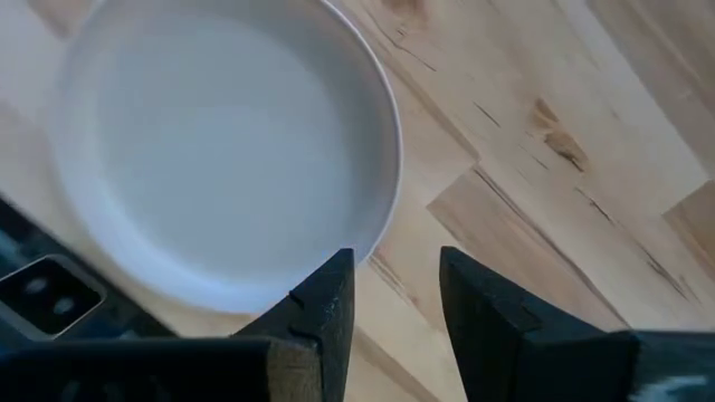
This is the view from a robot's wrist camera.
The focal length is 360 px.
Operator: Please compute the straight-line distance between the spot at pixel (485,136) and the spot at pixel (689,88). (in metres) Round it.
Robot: 0.11 meters
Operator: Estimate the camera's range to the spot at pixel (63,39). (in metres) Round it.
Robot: 0.20 meters
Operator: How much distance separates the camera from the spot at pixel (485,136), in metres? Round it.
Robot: 0.21 meters
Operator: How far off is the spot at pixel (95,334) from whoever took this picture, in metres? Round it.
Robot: 0.22 meters
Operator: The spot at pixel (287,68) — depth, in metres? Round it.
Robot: 0.20 meters
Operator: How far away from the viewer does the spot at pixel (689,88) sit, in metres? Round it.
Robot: 0.20 meters
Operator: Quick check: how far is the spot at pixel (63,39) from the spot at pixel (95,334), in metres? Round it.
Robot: 0.17 meters
